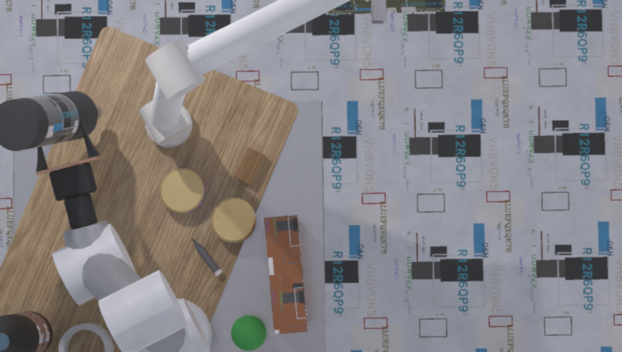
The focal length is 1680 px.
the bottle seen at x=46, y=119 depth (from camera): 2.85 m.
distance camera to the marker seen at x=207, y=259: 3.17 m.
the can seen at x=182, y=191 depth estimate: 3.16 m.
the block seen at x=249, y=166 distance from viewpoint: 3.17 m.
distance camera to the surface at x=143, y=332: 2.77 m.
